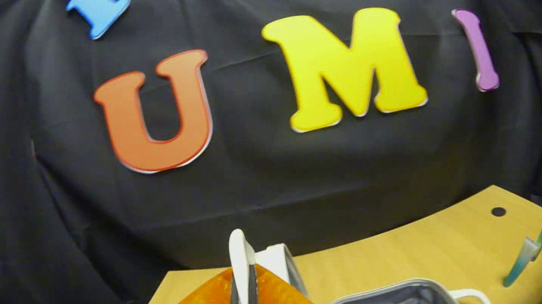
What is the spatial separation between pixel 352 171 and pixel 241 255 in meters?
0.441

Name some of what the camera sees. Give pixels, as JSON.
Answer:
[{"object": "tube", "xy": [521, 259]}]

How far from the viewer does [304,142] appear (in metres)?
0.505

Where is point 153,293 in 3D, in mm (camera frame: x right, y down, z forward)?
(-353, 498, 551)

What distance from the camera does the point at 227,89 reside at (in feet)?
1.598

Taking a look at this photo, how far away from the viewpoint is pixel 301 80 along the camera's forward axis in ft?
1.591

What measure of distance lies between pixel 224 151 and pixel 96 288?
0.575 metres

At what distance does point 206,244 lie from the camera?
536 mm

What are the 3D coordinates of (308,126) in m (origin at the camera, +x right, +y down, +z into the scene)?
(0.079, -0.062, 0.500)

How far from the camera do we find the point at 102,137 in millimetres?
487

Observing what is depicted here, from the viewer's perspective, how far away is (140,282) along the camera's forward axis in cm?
54.3

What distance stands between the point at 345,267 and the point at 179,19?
2.453 ft

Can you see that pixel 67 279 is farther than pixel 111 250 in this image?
No

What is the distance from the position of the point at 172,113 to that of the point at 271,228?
1.229 feet

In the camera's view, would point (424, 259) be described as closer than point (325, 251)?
Yes

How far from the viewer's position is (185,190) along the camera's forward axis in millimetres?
513

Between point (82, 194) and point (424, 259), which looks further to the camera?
point (82, 194)

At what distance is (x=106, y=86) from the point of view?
18.56 inches
